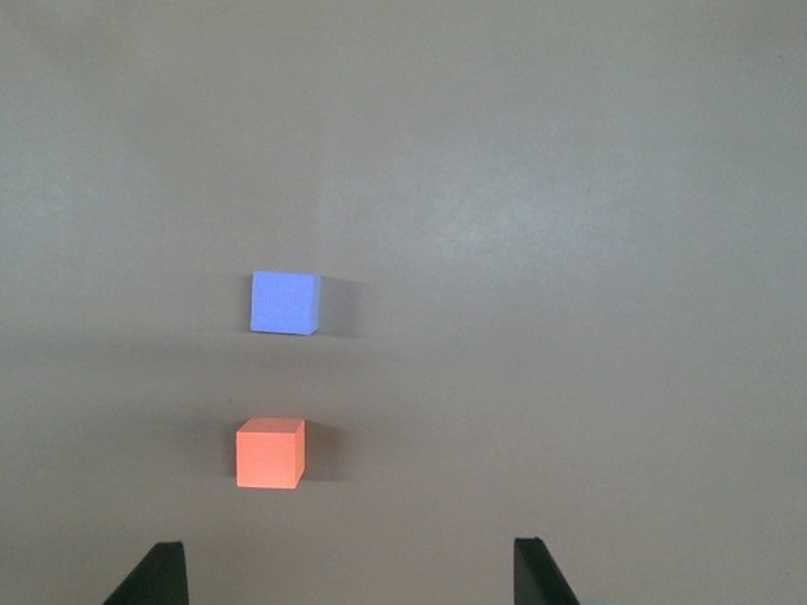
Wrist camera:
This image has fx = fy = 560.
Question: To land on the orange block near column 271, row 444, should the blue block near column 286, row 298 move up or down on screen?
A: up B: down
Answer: B

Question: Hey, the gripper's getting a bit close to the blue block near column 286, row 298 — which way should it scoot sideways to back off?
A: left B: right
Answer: B

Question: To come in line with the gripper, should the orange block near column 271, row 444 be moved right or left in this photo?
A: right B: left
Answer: A

